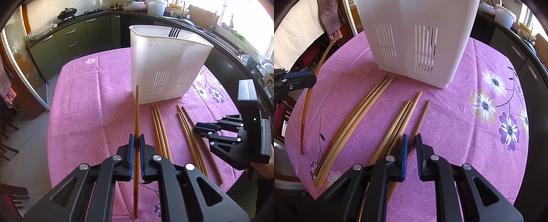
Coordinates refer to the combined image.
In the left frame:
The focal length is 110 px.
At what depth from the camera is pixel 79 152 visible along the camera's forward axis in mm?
177

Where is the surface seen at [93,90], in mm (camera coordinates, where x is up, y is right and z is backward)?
(56, -111, -256)

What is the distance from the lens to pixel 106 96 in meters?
0.247

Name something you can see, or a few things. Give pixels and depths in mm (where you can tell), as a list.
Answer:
- dark fork [173, 31]: 138 mm
- white holder [162, 68]: 152 mm
- brown chopstick [137, 111]
- wok [67, 12]

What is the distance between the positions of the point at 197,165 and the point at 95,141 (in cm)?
21.2

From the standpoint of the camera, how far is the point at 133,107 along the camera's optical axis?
0.770 feet

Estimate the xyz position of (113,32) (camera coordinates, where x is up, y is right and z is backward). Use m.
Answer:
(1.252, -0.354, -1.281)

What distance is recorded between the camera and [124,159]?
0.266ft

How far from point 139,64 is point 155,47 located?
36 millimetres

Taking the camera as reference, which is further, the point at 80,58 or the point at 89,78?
the point at 80,58

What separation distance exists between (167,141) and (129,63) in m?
0.266

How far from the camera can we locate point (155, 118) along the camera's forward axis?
0.223 meters

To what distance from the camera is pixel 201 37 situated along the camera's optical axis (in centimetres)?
13.9

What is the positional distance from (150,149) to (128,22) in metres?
1.402

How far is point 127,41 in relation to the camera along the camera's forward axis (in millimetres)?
1199

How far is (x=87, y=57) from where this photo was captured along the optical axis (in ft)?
1.136

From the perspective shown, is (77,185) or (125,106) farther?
(125,106)

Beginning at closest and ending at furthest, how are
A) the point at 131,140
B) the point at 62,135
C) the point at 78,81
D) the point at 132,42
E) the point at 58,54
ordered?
the point at 131,140
the point at 132,42
the point at 62,135
the point at 78,81
the point at 58,54
